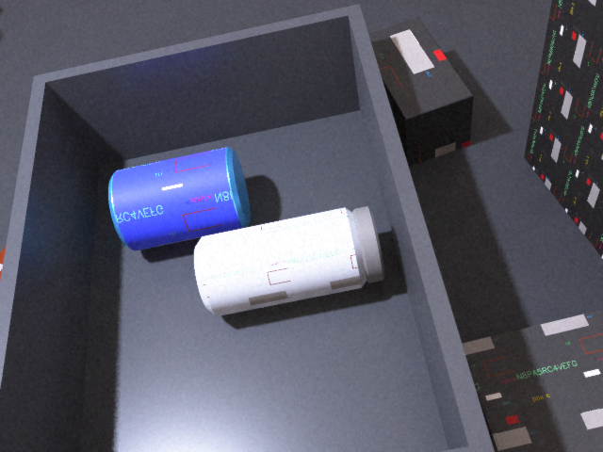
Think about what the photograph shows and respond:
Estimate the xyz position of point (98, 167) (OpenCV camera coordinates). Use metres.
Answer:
(-0.210, -0.061, 0.673)

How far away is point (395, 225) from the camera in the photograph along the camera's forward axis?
52.4 cm

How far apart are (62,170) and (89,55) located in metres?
0.267

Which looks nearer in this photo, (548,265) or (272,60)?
(548,265)

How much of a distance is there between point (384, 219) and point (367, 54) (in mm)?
145

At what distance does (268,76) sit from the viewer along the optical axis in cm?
61.1

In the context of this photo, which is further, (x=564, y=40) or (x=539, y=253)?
(x=539, y=253)

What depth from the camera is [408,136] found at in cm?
57.9

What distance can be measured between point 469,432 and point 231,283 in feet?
0.722

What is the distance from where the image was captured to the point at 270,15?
777 mm

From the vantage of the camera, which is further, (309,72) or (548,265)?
(309,72)

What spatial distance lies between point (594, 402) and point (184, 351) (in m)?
0.313

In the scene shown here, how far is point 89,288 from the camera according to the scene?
23.06 inches

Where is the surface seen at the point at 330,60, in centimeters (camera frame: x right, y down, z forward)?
(2.7, -15.4, 60.5)

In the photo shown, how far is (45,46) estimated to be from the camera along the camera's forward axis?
2.674 feet

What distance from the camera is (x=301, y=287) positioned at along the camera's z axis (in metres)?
0.507

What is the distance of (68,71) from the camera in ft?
1.922
